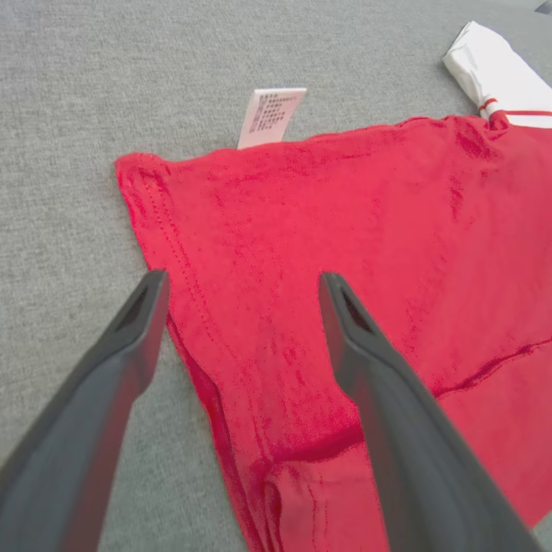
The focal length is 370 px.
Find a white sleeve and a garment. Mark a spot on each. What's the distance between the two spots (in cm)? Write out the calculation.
White sleeve: at (500, 81), depth ≈ 28.5 cm
Garment: at (476, 217), depth ≈ 23.2 cm
Gap in the image plane ≈ 12.7 cm
Depth gap = 28.5 − 23.2 = 5.3 cm
Total distance = √(gap in the image plane² + depth gap²) = √(12.7² + 5.3²) = 13.8 cm
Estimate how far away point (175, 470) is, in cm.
14.0
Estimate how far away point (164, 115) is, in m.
0.19
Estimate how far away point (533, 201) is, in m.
0.26
